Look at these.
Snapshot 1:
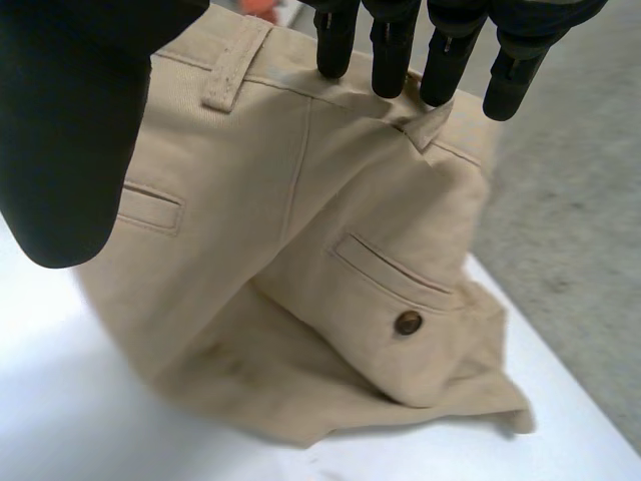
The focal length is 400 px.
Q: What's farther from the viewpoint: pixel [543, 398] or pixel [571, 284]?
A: pixel [571, 284]
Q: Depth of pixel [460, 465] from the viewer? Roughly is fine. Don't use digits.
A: two hundred ninety-nine millimetres
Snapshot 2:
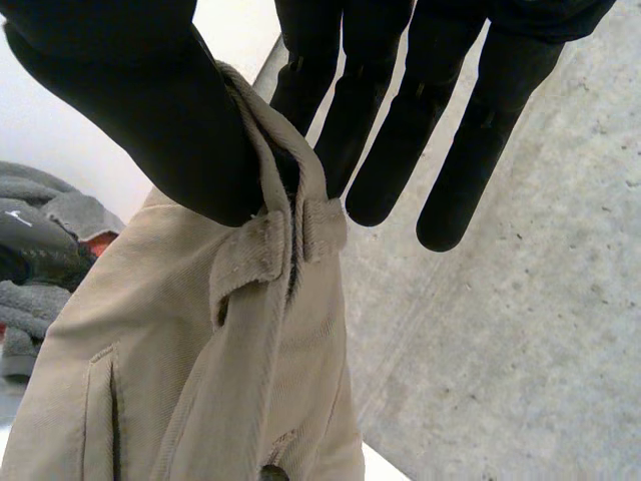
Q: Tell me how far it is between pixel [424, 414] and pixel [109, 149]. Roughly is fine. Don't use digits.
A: seven hundred seven millimetres
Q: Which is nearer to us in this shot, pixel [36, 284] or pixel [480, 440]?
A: pixel [36, 284]
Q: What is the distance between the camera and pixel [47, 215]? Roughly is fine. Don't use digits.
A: five hundred twenty millimetres
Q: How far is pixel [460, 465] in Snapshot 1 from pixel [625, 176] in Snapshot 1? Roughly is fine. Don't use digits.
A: four hundred seventy-four millimetres
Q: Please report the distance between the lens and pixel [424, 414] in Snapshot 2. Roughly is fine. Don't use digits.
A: six hundred thirty-eight millimetres
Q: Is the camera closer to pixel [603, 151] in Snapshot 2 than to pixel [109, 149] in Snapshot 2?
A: yes
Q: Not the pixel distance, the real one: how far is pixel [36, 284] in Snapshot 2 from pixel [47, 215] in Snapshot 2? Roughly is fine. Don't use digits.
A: one hundred thirteen millimetres
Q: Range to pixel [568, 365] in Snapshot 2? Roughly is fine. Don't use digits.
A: five hundred sixty-nine millimetres
